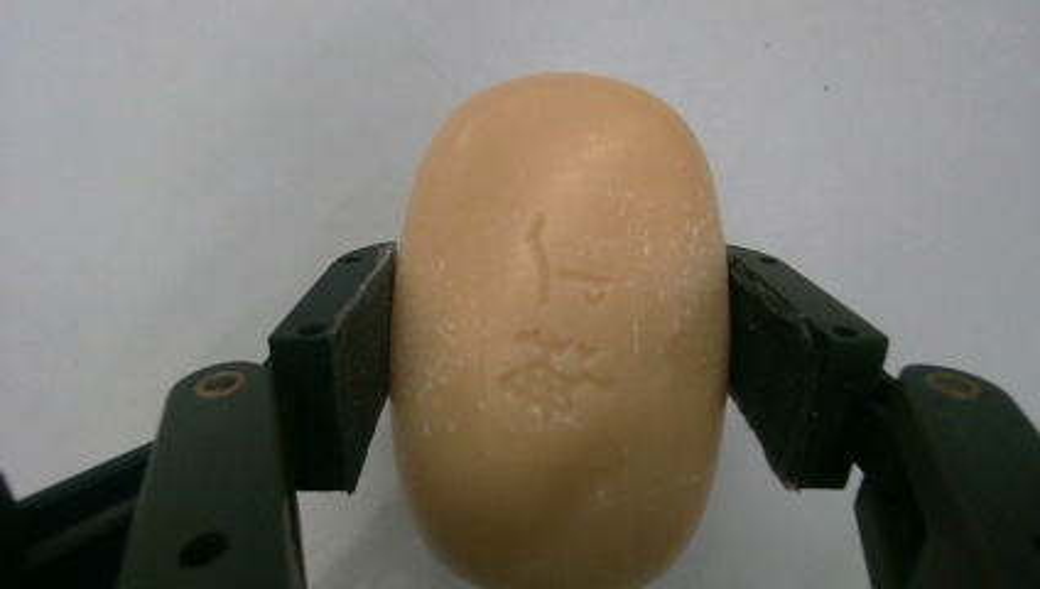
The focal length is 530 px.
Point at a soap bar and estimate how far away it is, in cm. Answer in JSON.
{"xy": [560, 349], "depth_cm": 8.1}
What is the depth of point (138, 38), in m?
0.148
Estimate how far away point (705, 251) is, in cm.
9.2
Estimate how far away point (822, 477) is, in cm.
7.8
